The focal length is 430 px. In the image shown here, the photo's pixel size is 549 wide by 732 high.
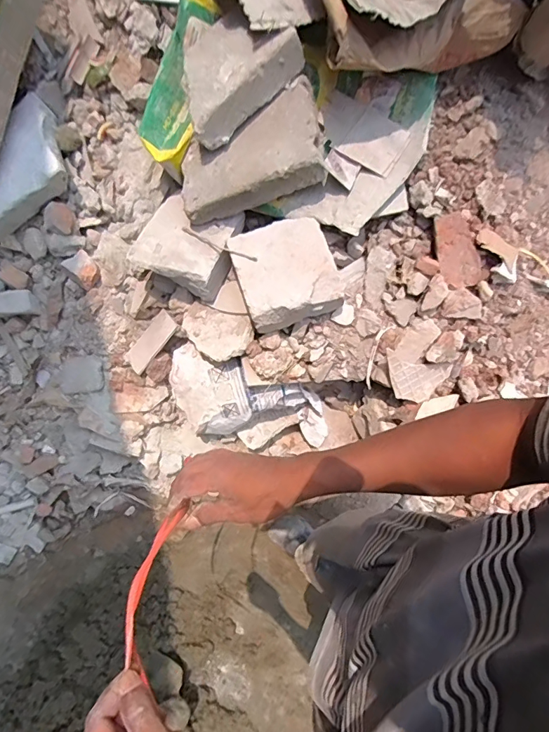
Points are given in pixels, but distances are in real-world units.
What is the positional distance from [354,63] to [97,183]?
66.9 cm

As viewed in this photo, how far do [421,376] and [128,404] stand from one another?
725 millimetres

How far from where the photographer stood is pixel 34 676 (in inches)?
41.41

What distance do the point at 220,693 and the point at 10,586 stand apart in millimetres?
629

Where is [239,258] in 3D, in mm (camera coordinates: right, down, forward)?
(-73, -221, 879)

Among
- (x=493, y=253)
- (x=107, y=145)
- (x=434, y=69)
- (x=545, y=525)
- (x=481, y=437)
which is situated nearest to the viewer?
(x=545, y=525)

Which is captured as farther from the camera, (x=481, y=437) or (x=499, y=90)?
(x=499, y=90)

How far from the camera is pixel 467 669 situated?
0.259 metres

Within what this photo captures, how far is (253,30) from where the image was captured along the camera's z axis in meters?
0.778

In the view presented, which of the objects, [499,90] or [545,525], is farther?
[499,90]

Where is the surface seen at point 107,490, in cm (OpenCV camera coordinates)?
(-46.8, 35.0, 120.3)

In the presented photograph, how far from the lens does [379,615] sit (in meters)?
0.389

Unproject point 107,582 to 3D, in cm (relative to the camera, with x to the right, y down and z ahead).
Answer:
(-45.2, 58.4, 115.5)

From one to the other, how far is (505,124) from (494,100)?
5.0 centimetres

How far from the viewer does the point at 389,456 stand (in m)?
0.418

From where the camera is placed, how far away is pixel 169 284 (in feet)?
3.380

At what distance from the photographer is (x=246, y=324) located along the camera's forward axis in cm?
96.3

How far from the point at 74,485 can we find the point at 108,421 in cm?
22.1

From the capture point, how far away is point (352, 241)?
92.4 centimetres

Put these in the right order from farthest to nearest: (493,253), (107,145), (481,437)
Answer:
(107,145)
(493,253)
(481,437)

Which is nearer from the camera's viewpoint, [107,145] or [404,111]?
[404,111]

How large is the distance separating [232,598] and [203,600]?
0.265 ft

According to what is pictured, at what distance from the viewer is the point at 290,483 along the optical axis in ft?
1.396
